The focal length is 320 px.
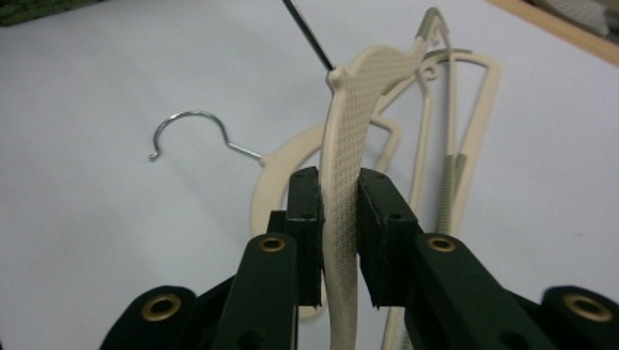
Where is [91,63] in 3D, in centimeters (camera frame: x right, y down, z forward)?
(-17.4, -8.9, 25.1)

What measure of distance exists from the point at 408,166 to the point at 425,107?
6.4 centimetres

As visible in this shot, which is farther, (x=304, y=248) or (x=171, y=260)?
(x=171, y=260)

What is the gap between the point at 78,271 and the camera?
16.1 centimetres

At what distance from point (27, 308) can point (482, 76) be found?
0.35 m

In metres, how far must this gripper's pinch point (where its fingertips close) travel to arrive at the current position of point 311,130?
0.12

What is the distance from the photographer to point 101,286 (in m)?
0.16

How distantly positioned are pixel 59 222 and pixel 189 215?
70mm

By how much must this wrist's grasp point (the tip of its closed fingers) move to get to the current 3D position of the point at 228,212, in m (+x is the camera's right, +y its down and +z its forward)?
(-0.056, 0.016, 0.075)

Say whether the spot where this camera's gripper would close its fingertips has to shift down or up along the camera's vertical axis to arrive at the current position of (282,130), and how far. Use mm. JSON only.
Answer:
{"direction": "up", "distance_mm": 38}

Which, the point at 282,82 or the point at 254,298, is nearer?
the point at 254,298

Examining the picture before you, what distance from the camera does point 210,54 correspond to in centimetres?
26.9

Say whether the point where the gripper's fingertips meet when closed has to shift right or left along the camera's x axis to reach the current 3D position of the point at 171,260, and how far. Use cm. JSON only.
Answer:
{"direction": "left", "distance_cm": 8.2}

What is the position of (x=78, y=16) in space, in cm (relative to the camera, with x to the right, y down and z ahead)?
(-20.8, -14.3, 28.4)

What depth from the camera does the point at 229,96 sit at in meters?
0.24

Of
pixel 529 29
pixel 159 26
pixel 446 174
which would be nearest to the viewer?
pixel 446 174

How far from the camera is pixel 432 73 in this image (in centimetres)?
27.8

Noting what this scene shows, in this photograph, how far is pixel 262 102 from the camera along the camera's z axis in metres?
0.24

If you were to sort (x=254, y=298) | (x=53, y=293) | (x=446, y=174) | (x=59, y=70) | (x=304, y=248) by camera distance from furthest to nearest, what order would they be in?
1. (x=59, y=70)
2. (x=446, y=174)
3. (x=53, y=293)
4. (x=304, y=248)
5. (x=254, y=298)

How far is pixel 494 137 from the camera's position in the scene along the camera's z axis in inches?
9.49

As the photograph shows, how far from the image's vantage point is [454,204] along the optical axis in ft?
0.66

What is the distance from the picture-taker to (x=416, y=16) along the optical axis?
1.091ft

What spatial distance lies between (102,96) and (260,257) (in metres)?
0.23

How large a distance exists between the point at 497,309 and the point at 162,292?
0.190 ft

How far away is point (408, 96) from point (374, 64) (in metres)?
0.17

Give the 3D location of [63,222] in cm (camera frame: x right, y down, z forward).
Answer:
(-13.7, 2.7, 17.6)

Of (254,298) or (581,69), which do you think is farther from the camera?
(581,69)
